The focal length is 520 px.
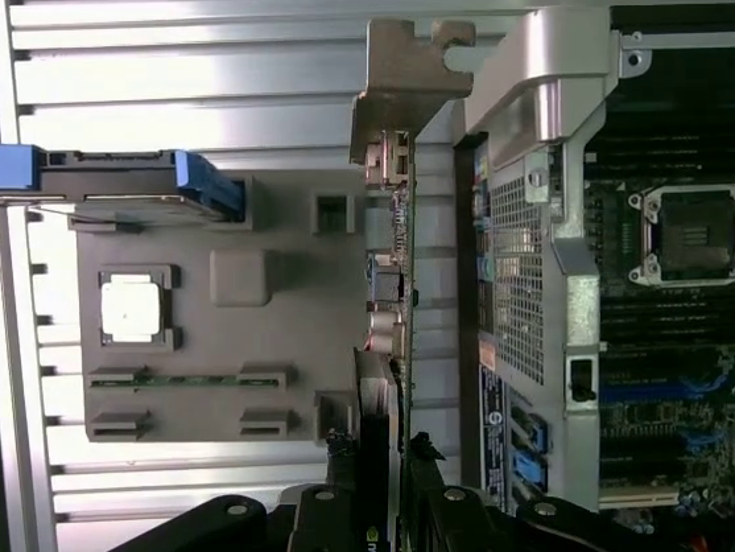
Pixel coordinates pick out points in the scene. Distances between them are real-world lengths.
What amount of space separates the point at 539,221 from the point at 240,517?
21.9 cm

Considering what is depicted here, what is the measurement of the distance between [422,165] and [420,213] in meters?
0.036

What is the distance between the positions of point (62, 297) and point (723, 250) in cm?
50.8

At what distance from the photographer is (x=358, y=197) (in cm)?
39.5

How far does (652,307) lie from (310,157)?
0.283 metres

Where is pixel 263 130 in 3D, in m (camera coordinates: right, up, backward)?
(-0.080, 0.111, -0.398)

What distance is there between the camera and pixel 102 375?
0.369 meters

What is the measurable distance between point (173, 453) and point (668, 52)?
41.5 cm

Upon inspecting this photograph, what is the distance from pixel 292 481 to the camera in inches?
16.09

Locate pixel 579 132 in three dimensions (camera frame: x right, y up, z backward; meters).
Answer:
(0.101, 0.068, -0.252)

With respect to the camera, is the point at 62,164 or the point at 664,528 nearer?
the point at 62,164

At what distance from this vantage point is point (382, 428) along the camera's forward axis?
0.137 m

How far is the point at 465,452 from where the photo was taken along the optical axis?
1.307ft

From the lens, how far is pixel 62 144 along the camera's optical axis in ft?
1.296

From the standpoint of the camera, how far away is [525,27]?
24.1cm

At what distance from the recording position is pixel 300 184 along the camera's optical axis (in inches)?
15.52

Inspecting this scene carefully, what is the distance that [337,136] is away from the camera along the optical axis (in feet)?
1.312

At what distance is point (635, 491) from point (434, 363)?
181mm

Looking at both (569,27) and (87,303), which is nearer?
(569,27)

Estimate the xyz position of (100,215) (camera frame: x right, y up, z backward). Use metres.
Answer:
(-0.165, 0.037, -0.318)

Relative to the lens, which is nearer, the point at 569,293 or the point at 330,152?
the point at 569,293
